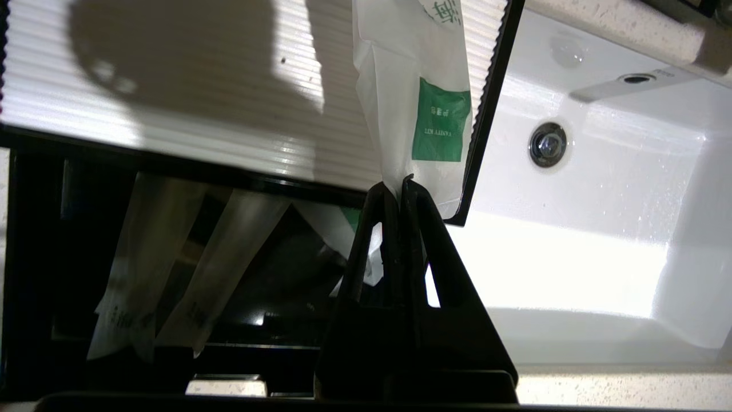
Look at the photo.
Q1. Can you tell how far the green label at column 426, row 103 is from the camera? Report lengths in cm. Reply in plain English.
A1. The photo places the green label at column 426, row 103 at a depth of 13.6 cm.

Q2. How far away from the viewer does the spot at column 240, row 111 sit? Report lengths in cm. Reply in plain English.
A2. Seen from the camera, the spot at column 240, row 111 lies at a depth of 17.0 cm.

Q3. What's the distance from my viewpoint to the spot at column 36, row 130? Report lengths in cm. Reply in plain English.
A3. The spot at column 36, row 130 has a depth from the camera of 14.9 cm.

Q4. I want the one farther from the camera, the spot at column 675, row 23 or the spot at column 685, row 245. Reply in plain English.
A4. Of the pair the spot at column 675, row 23 and the spot at column 685, row 245, the one farther out is the spot at column 685, row 245.

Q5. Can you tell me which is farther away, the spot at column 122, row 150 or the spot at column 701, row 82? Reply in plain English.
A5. Measured from the camera, the farther of the spot at column 122, row 150 and the spot at column 701, row 82 is the spot at column 701, row 82.

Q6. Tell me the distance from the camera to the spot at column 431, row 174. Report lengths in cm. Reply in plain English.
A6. The distance between the lens and the spot at column 431, row 174 is 14.4 cm.

